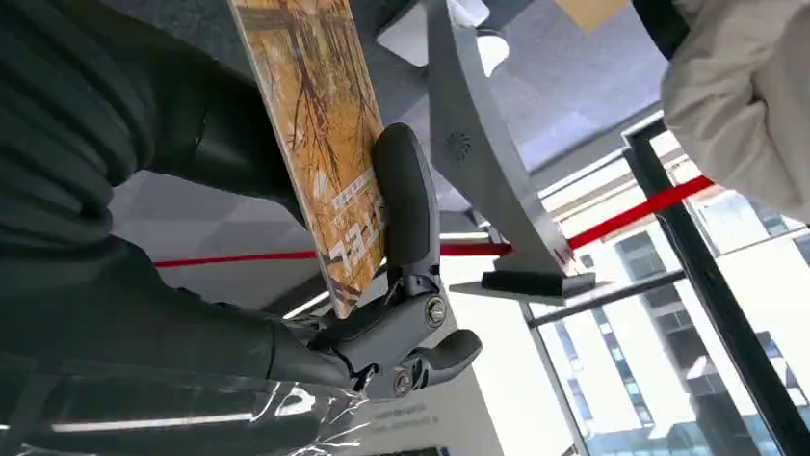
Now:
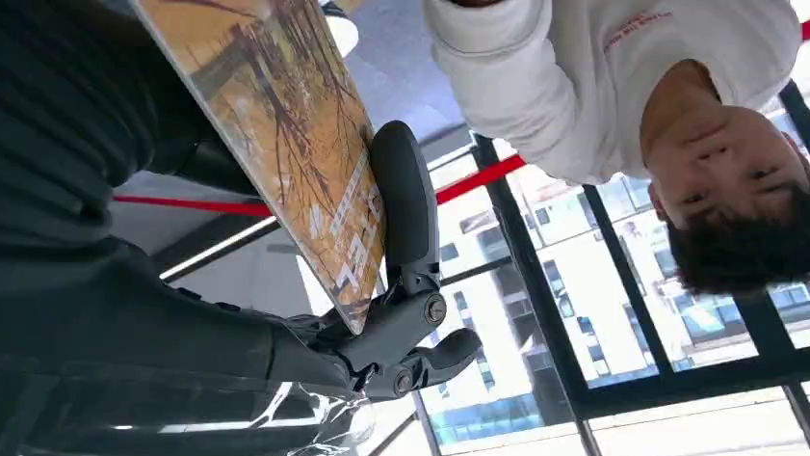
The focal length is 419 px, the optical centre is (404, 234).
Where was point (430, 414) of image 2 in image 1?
[587, 445]
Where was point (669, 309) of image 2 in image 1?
out of view
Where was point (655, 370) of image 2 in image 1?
out of view
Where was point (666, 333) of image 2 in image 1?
out of view
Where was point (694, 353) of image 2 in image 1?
out of view
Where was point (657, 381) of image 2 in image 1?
out of view
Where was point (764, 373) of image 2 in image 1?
out of view
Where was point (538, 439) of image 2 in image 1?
out of view
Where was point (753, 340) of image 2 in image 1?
out of view
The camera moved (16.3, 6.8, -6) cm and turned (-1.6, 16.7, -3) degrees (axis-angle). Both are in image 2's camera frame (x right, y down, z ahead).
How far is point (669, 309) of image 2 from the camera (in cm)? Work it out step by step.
Same point in image 1: out of view, so can't triangulate
Depth by eye ≈ 270.3 cm
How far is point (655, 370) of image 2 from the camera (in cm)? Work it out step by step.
Same point in image 1: out of view, so can't triangulate
Depth by eye ≈ 275.1 cm
